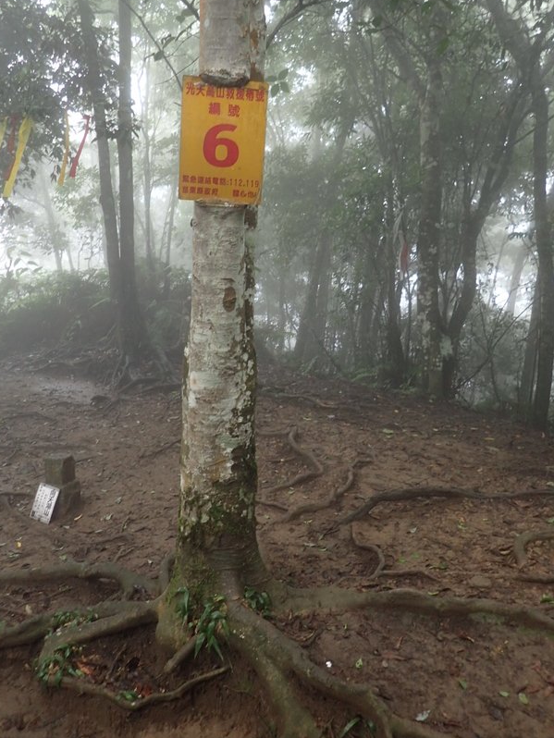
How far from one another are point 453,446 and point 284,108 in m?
17.1

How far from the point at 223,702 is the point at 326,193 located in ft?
40.4

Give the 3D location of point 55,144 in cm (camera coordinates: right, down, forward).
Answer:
(-386, -390, 979)

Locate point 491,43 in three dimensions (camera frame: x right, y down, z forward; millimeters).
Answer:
(3350, -5089, 8995)

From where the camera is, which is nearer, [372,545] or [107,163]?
[372,545]

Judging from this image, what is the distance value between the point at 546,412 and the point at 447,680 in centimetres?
746

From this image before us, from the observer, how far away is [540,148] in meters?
9.78

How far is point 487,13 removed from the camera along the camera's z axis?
9.96m

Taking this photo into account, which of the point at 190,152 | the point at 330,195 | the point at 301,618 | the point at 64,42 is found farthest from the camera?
the point at 330,195

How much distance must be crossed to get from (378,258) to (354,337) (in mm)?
1959

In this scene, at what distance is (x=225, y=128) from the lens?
2.81 meters

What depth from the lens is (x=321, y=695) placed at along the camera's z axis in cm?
275

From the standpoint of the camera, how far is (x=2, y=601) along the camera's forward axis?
4.15 metres

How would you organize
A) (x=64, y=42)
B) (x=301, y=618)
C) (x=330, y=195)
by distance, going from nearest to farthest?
(x=301, y=618) → (x=64, y=42) → (x=330, y=195)

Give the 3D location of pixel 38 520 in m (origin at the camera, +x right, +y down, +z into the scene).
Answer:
(-2.33, 1.47, 5.59)

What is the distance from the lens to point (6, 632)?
11.5ft

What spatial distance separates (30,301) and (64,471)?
9.66 m

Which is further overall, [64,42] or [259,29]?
[64,42]

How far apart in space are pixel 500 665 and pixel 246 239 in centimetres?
250

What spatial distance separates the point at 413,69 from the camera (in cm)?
914

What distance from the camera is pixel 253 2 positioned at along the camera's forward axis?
9.77ft

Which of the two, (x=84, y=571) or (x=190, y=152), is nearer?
(x=190, y=152)

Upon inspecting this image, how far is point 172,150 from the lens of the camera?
15963mm
